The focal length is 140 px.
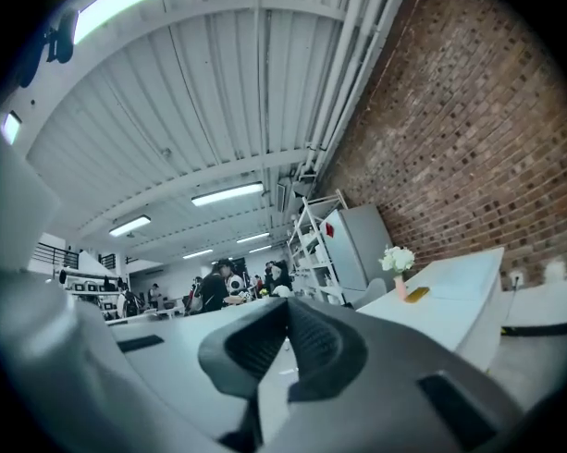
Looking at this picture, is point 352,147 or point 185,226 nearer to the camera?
point 352,147

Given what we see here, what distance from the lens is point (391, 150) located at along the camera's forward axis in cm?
108.8

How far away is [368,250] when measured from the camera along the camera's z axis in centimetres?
126.6

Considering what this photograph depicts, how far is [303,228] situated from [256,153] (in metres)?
1.80

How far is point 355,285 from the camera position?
1.30 metres

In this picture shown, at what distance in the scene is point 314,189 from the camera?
309.3 cm

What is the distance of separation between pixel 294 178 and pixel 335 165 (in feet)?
2.88

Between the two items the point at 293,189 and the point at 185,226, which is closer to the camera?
the point at 293,189

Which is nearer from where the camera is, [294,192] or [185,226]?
[294,192]

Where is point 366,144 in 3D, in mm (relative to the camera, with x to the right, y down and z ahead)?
(979, -976, 1371)

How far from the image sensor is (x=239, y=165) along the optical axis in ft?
6.90

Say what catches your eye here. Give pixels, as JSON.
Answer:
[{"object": "desk", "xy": [455, 285]}]

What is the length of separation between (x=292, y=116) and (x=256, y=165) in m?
0.92

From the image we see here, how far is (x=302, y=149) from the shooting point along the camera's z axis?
2277 mm

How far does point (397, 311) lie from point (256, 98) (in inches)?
90.14

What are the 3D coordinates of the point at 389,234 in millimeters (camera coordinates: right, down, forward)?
(1256, 91, 1409)

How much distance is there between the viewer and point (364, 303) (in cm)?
109.5

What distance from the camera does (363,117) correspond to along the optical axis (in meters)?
1.26
